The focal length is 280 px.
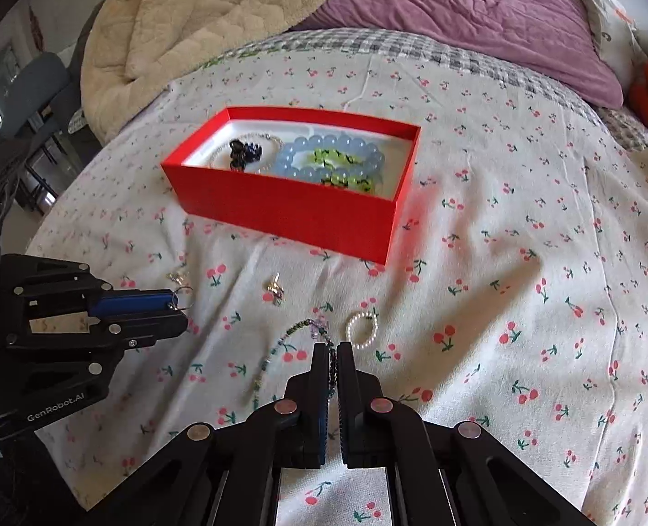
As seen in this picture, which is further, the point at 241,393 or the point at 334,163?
the point at 334,163

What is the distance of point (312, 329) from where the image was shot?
16.3 centimetres

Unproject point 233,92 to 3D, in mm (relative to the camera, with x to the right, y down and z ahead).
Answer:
(-141, -265, 360)

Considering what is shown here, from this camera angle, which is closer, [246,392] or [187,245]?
[246,392]

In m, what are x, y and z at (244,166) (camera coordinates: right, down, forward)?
(-0.058, -0.071, 0.193)

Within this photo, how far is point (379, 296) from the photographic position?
0.17 m

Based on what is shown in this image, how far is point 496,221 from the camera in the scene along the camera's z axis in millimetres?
189

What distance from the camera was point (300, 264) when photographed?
18.5 centimetres

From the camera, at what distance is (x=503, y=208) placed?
19.6cm

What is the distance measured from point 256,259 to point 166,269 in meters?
0.08

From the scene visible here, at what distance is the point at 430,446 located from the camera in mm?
56

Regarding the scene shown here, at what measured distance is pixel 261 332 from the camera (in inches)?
6.49

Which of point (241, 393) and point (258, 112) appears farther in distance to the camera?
point (258, 112)

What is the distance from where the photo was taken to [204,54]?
0.43 meters

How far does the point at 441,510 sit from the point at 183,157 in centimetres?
25.4

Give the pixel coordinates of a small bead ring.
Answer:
(362,330)

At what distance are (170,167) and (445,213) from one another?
21.0 centimetres

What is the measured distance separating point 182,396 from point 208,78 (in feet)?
1.65

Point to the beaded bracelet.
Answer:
(290, 330)
